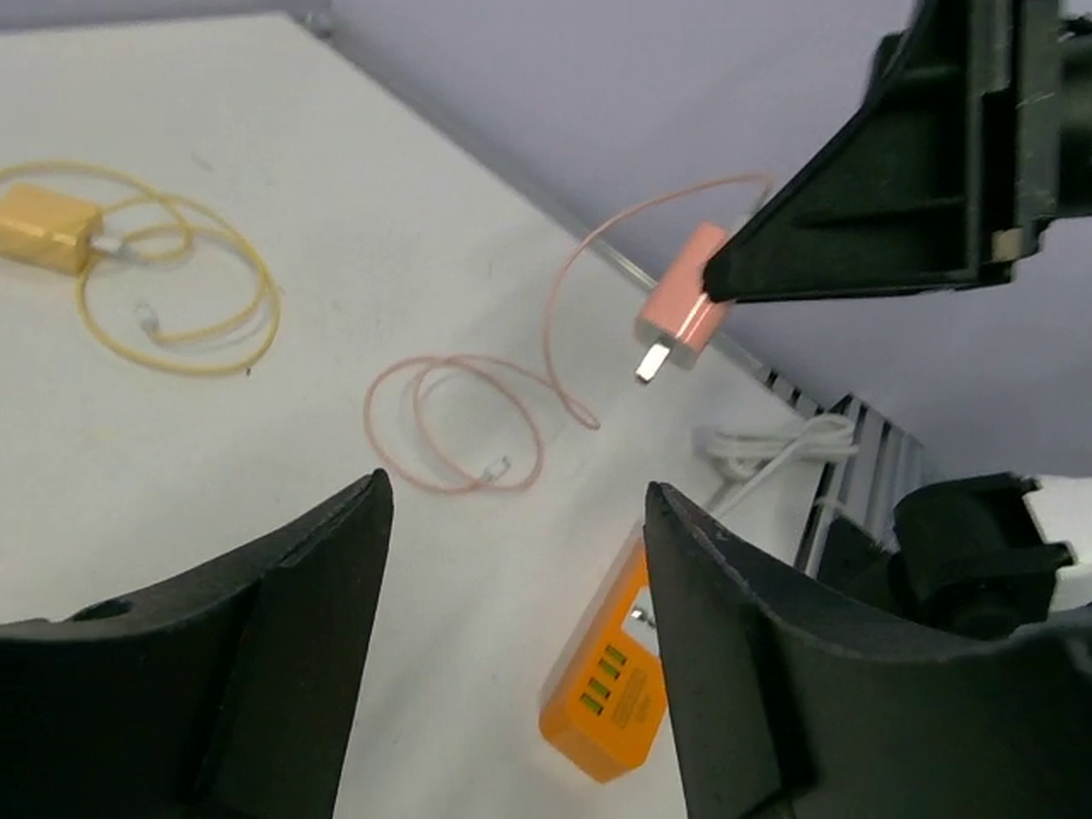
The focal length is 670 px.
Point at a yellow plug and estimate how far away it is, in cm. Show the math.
Location: (46, 226)
Edge pixels: (36, 265), (56, 193)
Span in the image = sqrt((56 - 36)^2 + (265 - 193)^2) = 75 px
Physical span ≈ 4.4 cm
Depth = focal length * physical span / span in the image = 670 * 4.4 / 75 = 39.3 cm
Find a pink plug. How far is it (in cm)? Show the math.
Location: (679, 319)
Edge pixels: (655, 289), (717, 328)
Span in the image = sqrt((717 - 655)^2 + (328 - 289)^2) = 73 px
Physical span ≈ 2.7 cm
Depth = focal length * physical span / span in the image = 670 * 2.7 / 73 = 24.8 cm
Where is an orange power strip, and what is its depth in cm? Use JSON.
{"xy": [601, 717], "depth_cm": 32.7}
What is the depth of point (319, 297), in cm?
45.9
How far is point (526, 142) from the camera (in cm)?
71.6
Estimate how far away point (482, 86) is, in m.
0.71
